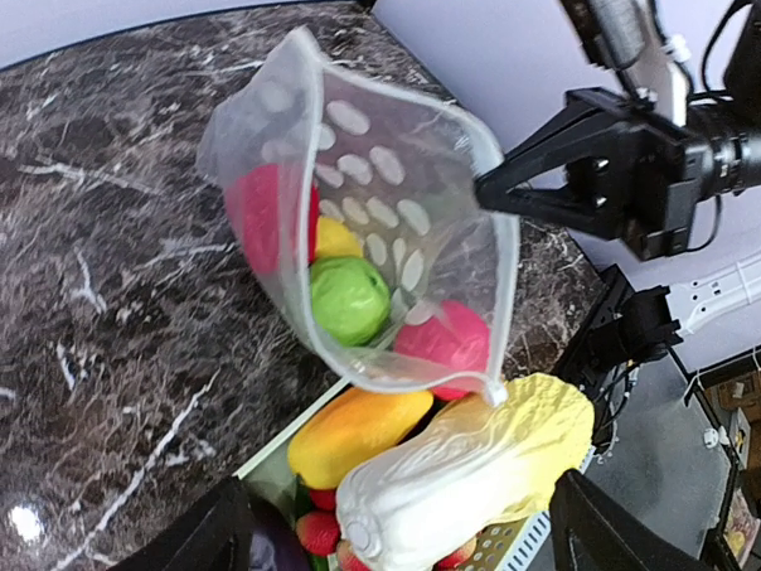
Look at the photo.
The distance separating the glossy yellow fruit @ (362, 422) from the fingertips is 19.0 cm.
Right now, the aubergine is 21.2 cm from the gripper tips.
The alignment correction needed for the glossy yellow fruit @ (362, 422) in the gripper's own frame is 2.3 cm to the left and 11.7 cm down.
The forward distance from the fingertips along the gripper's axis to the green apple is 22.0 cm.
